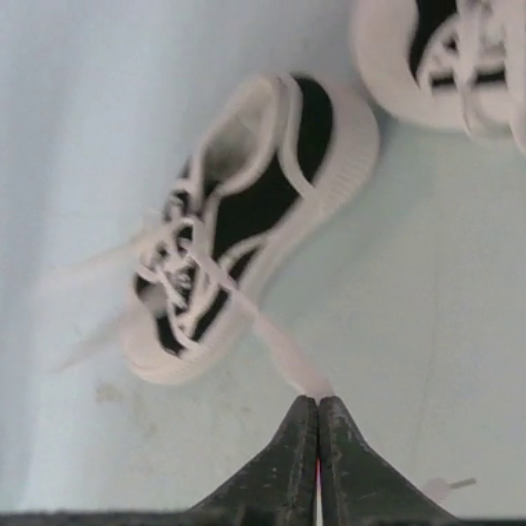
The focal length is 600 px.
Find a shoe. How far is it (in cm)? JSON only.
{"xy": [280, 165], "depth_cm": 33.6}
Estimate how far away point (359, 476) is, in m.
0.091
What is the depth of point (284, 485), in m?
0.088
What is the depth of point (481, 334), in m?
0.336
